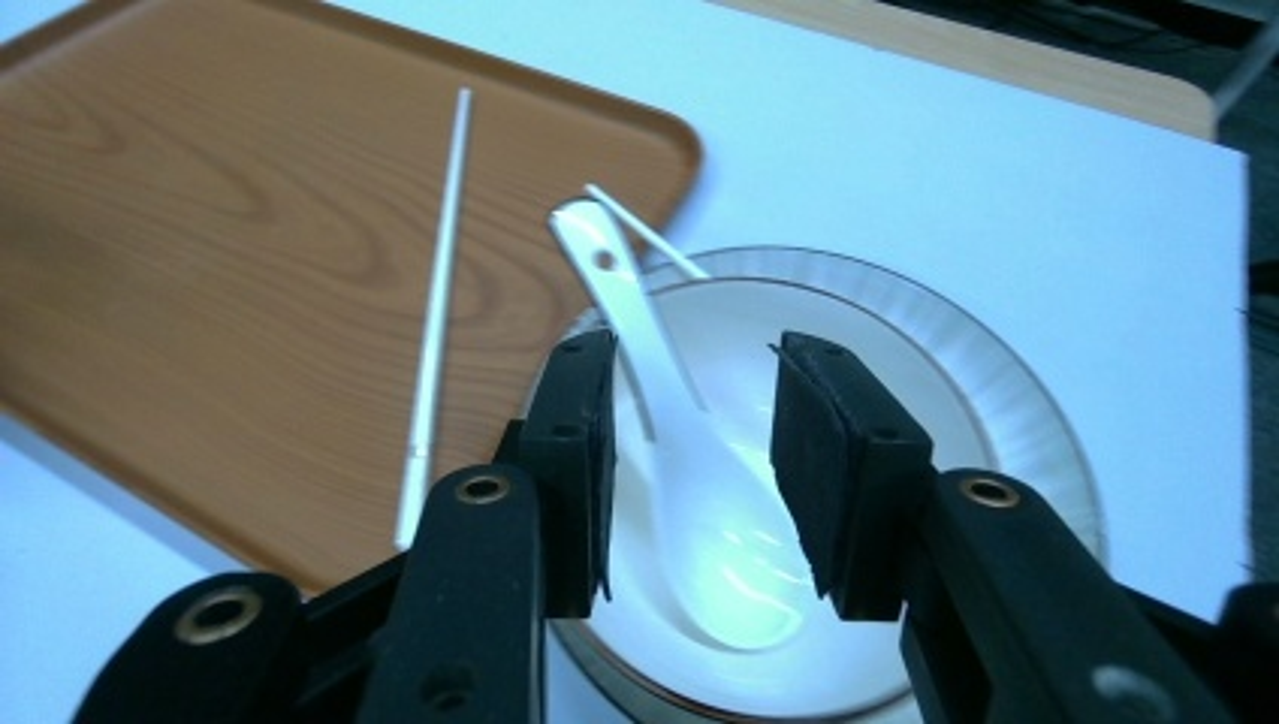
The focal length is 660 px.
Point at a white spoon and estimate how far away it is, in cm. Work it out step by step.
Position in the image: (734, 565)
Opposite edges: (608, 213), (764, 648)
Size in the image = √((764 - 608)² + (648 - 213)²) = 462 px
Actual size ≈ 12.8 cm
Distance from the camera = focal length × actual size / size in the image = 660 × 12.8 / 462 = 18.3 cm
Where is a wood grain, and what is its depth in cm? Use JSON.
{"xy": [224, 128], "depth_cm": 33.7}
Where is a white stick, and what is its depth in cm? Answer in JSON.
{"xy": [432, 345], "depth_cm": 26.2}
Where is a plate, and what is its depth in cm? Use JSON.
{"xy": [828, 674], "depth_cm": 17.6}
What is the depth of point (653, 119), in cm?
33.2
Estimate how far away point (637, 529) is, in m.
0.187
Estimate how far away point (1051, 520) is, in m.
0.065
